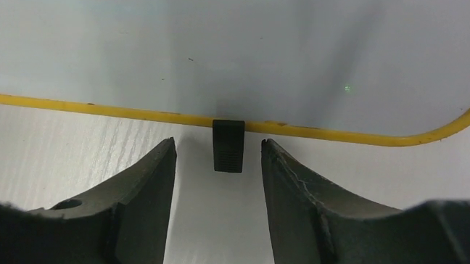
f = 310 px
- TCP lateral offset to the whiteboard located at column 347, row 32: 42 mm right
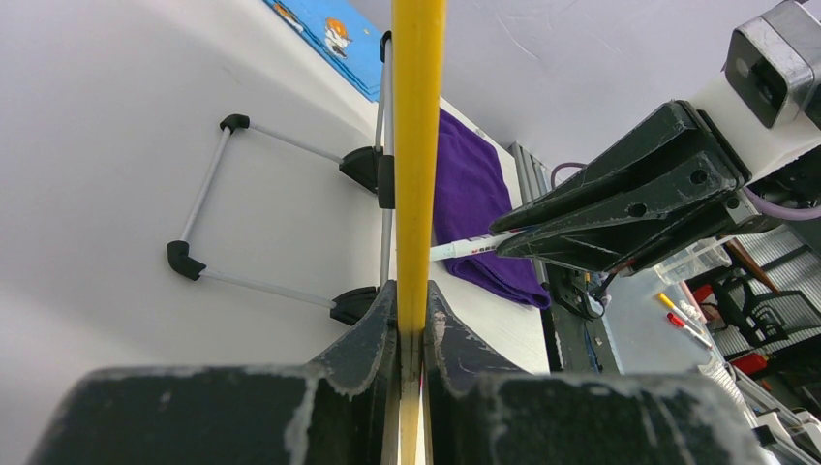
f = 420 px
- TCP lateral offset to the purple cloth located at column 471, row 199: 68 mm right
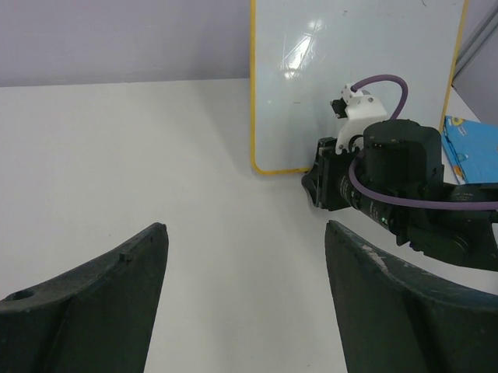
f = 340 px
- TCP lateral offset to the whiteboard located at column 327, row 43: 115 mm right
